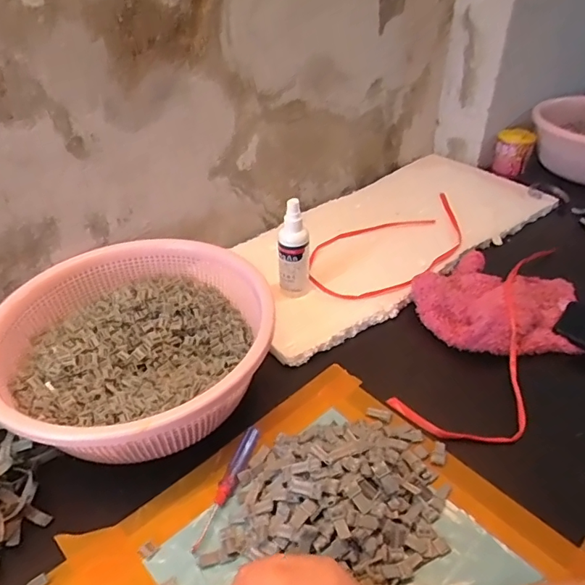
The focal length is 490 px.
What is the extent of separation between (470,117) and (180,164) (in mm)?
481

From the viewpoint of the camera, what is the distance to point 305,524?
1.272ft

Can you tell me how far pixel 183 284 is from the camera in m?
0.588

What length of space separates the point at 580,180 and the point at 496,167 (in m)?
0.136

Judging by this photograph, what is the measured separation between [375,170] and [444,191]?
0.129 metres

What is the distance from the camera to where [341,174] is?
2.596 ft

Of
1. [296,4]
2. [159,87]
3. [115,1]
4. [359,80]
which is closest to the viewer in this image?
[115,1]

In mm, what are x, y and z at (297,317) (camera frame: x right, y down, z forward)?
(6, 29, 583)

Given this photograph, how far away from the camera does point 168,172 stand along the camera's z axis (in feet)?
1.994

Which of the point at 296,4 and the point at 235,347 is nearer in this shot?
the point at 235,347

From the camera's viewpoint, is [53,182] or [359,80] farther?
[359,80]

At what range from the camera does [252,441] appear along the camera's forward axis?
0.472m

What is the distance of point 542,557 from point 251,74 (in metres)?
0.587

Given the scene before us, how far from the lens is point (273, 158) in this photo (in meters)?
0.696

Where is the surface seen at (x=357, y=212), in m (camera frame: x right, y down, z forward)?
(0.101, -0.125, 0.772)

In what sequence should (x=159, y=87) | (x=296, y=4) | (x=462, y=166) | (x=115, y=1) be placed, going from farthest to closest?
1. (x=462, y=166)
2. (x=296, y=4)
3. (x=159, y=87)
4. (x=115, y=1)

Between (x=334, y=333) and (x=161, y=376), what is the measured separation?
0.656 feet

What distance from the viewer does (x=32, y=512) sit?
433mm

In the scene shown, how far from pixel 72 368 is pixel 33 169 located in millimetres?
206

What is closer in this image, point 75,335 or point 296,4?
point 75,335

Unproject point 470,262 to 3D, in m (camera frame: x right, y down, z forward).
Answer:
(0.222, -0.037, 0.613)

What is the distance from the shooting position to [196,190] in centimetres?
64.6

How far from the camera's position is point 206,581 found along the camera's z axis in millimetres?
388
